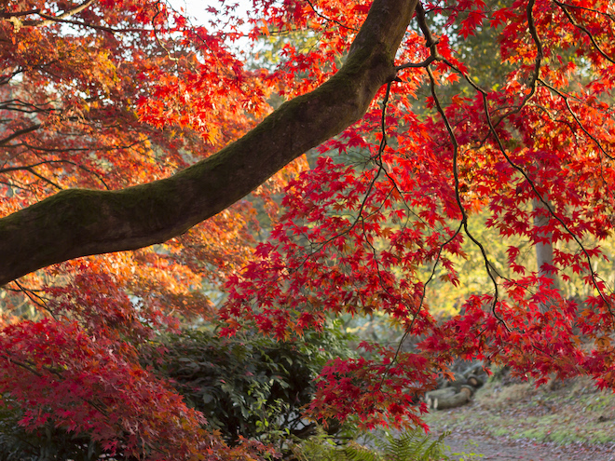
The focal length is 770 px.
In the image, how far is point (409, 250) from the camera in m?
6.24

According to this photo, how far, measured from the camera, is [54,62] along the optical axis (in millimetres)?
8581

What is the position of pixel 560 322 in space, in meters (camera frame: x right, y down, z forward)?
(1.85, 0.67, 5.52)

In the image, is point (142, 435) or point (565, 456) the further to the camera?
point (565, 456)

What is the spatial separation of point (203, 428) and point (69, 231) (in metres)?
3.67

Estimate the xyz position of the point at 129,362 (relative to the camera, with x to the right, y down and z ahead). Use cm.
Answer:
(-134, 99, 601)

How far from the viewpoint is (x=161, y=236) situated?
10.5 ft

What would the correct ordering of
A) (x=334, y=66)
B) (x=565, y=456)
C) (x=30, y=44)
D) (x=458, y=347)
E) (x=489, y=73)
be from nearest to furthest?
(x=458, y=347), (x=334, y=66), (x=30, y=44), (x=565, y=456), (x=489, y=73)

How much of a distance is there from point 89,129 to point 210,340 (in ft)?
11.7

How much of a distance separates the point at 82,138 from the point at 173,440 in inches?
221

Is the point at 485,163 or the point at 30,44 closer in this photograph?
the point at 485,163

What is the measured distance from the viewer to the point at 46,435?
7.06m

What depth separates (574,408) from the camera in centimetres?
1338

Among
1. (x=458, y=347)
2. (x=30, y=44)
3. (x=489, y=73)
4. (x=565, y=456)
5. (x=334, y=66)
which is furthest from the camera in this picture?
(x=489, y=73)

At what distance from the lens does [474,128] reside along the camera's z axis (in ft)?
19.7

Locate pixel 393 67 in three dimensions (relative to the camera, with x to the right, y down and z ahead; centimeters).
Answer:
(45, -84, 389)

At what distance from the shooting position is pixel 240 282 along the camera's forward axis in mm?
6366

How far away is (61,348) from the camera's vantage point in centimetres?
564

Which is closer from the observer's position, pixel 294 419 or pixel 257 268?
pixel 257 268

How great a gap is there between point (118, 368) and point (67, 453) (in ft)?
6.47

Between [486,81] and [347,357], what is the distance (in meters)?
8.45

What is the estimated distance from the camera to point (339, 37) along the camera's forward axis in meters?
6.69

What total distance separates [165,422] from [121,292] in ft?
3.87
